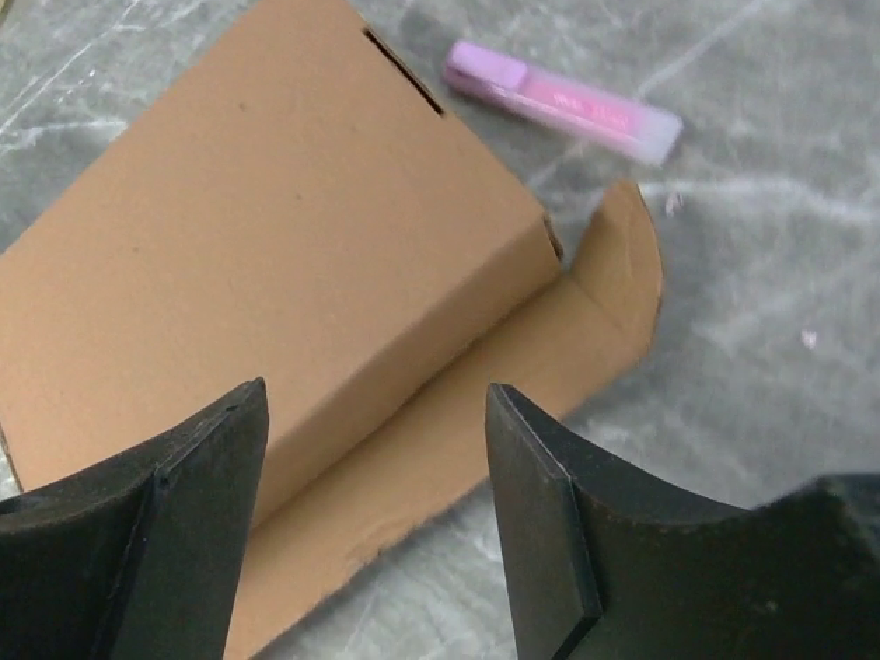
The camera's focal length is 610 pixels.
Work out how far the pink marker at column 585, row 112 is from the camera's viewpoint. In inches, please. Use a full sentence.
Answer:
The range from the camera to the pink marker at column 585, row 112 is 10.8in.
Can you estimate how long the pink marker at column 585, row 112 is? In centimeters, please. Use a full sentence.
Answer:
The maximum extent of the pink marker at column 585, row 112 is roughly 11.4cm.
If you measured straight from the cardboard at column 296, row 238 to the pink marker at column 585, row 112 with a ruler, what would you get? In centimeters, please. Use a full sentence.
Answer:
In the real scene, the cardboard at column 296, row 238 and the pink marker at column 585, row 112 are separated by 14.1cm, point to point.
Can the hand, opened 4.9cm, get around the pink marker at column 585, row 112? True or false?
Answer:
true
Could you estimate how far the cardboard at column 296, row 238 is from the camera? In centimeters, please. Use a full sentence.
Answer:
From the viewpoint of this photo, the cardboard at column 296, row 238 is 25.5cm away.
